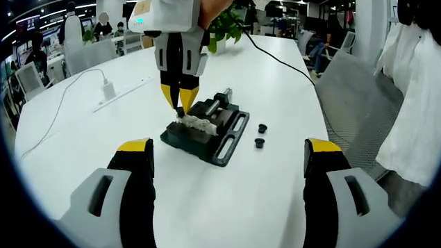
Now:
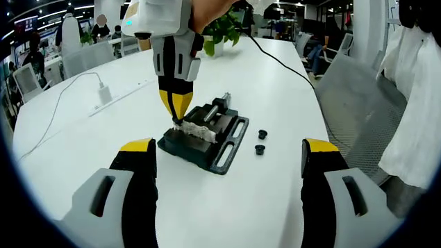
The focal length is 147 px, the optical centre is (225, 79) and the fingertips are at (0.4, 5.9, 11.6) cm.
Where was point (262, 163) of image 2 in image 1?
[262, 157]
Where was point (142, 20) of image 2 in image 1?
[155, 18]
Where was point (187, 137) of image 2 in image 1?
[189, 130]
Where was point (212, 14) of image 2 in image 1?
[218, 10]
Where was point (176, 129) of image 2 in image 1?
[178, 122]
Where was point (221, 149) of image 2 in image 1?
[221, 142]
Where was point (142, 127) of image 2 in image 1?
[144, 123]
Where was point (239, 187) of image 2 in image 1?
[239, 179]
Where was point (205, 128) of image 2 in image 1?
[207, 121]
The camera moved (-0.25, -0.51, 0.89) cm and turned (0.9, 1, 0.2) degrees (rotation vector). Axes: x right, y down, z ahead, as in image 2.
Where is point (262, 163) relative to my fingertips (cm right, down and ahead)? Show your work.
In image 1: (262, 157)
Lens distortion: too large to triangulate
Depth ~ 21.8 cm
Right of the camera ~ 6.5 cm
Down from the camera ~ 14.6 cm
From the fingertips = (right, down, depth) - fingertips = (6.5, 14.6, 21.8) - (0.4, 5.9, 11.6) = (6.1, 8.7, 10.2) cm
Would the fingertips close on that exact spot? no
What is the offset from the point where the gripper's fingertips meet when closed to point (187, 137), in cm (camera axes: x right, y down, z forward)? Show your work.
In image 1: (189, 130)
Lens distortion: small
Without the rotation = (189, 130) rotated by (-0.9, -1, -0.2) degrees = (186, 133)
Disparity in y = 133 - 137 = -4 px, too small to triangulate
Depth ~ 21.6 cm
Right of the camera ~ -6.1 cm
Down from the camera ~ 9.3 cm
From the fingertips = (right, down, depth) - fingertips = (-6.1, 9.3, 21.6) - (0.4, 5.9, 11.6) = (-6.5, 3.4, 10.0) cm
Would the fingertips close on that exact spot? no
